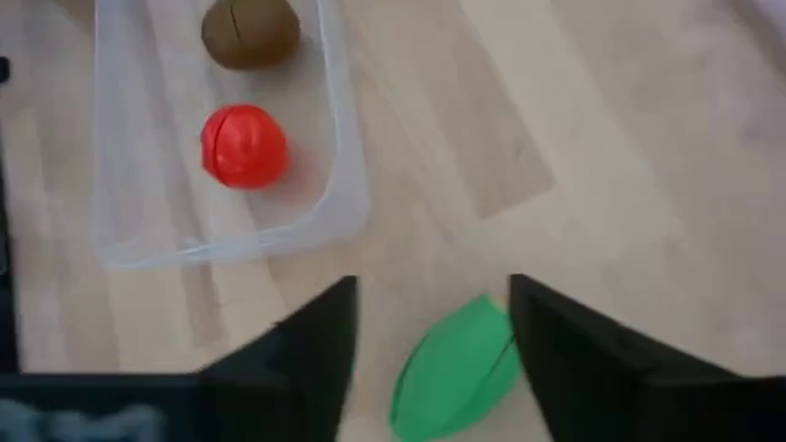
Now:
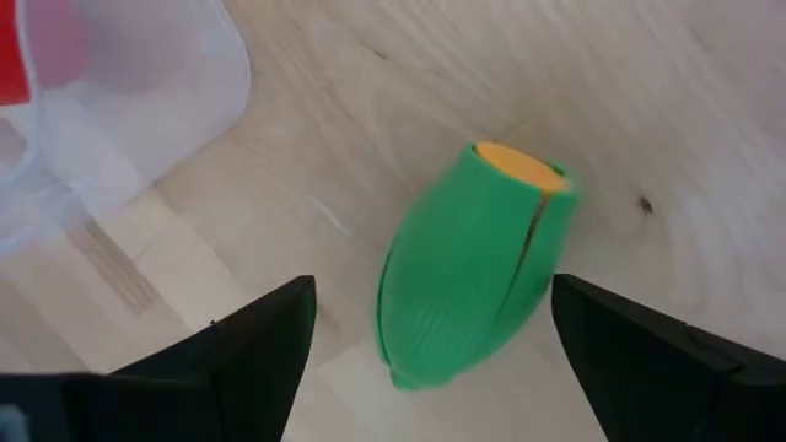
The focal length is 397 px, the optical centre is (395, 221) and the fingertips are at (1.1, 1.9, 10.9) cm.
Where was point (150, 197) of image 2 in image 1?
[260, 266]
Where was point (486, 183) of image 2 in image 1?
[488, 315]
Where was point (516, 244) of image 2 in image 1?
[497, 350]
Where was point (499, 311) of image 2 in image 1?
[478, 387]
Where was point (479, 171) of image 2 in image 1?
[486, 309]
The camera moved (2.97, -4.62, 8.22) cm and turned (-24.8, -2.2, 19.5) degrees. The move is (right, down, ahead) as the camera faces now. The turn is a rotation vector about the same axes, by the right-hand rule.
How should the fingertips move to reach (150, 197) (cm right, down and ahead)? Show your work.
Match in image 1: (260, 266)
Lens distortion: small
Corrected for the turn = (260, 266) rotated by (24.8, 2.2, -19.5) degrees = (267, 135)
Disparity in x = 267 − 150 = 117 px
Pixels from centre = 267 − 395 = -128 px
Depth = (focal length × move right − pixels from centre × move ahead) / disparity = (397 × 2.97 − (-128) × 8.22) / 117 = (1179.09 − (-1052.16)) / 117 = 2231.25 / 117 = 19.1 cm
Right of the camera = (x − centre x) × depth / focal length = (150 − 395) × 19.1 / 397 = -11.8 cm
Down from the camera = (y − centre y) × depth / focal length = (197 − 221) × 19.1 / 397 = -1.2 cm
From the fingertips = (right, down, depth) − fingertips = (-11.8, -1.2, 19.1) − (1.1, 1.9, 10.9) = (-12.9, -3.1, 8.2) cm
If I closed now, would that point be between the fingertips? no
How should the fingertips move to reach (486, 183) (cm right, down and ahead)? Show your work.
Match in image 1: (488, 315)
Lens distortion: small
Corrected for the turn = (488, 315) rotated by (24.8, 2.2, -19.5) degrees = (502, 103)
Disparity in y = 103 − 183 = -80 px
Pixels from centre = 103 − 221 = -118 px
Depth = (focal length × move down − pixels from centre × move ahead) / disparity = (397 × (-4.62) − (-118) × 8.22) / (-80) = (-1834.14 − (-969.96)) / (-80) = -864.18 / (-80) = 10.8 cm
Right of the camera = (x − centre x) × depth / focal length = (486 − 395) × 10.8 / 397 = 2.5 cm
Down from the camera = (y − centre y) × depth / focal length = (183 − 221) × 10.8 / 397 = -1.0 cm
From the fingertips = (right, down, depth) − fingertips = (2.5, -1.0, 10.8) − (1.1, 1.9, 10.9) = (1.4, -2.9, -0.1) cm
If I closed now, would that point be between the fingertips? no
